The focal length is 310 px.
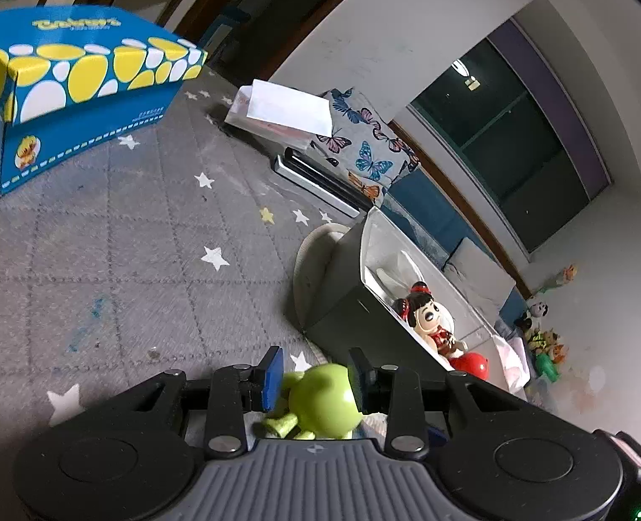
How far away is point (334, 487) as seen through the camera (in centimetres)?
4.6

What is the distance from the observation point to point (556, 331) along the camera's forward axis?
2000 millimetres

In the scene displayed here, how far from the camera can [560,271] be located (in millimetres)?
2318

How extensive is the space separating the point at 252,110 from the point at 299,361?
31.3 cm

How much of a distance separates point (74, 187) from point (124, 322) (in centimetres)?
11.5

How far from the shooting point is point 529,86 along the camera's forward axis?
6.523 feet

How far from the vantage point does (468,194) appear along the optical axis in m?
2.449

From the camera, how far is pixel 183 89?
0.394m

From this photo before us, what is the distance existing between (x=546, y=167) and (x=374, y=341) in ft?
10.421

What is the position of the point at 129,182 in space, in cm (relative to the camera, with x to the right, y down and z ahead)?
(-15.5, -6.7, 21.6)

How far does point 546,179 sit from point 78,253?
3.376 meters

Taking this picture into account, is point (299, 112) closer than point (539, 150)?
Yes

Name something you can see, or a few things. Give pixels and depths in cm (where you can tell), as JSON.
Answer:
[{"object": "container", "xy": [344, 286], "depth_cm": 24.2}, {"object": "green round toy", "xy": [323, 400], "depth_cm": 16.6}, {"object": "red ball toy", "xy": [470, 364]}, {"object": "butterfly cushion", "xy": [356, 151], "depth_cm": 158.9}]

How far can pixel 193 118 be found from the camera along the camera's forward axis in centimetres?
35.4

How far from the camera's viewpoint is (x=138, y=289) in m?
0.170

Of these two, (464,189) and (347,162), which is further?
(464,189)

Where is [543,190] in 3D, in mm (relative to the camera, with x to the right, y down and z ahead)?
(2208, -726, 2477)

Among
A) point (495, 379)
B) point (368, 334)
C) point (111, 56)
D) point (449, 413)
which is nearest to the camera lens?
point (449, 413)
